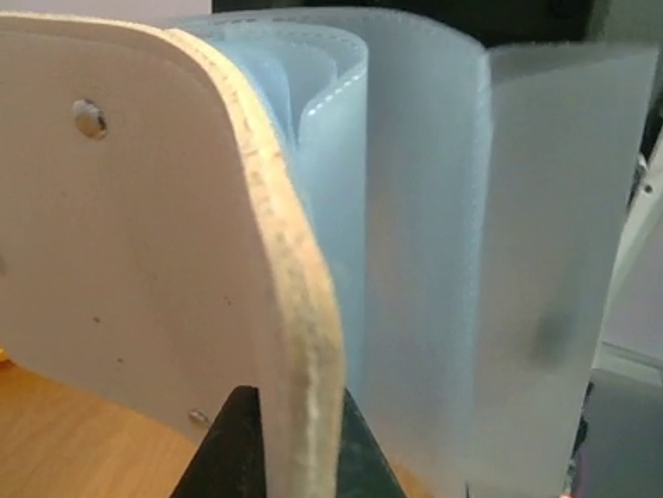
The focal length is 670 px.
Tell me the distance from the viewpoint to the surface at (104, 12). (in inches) 32.0 inches.
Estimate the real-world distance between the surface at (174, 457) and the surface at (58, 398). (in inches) 4.7 inches.
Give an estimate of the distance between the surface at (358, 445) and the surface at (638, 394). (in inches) 31.5 inches.
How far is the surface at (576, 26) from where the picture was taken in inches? 5.3 inches.
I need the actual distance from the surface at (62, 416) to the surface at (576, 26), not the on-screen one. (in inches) 21.6 inches.
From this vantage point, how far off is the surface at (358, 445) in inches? 3.0 inches.
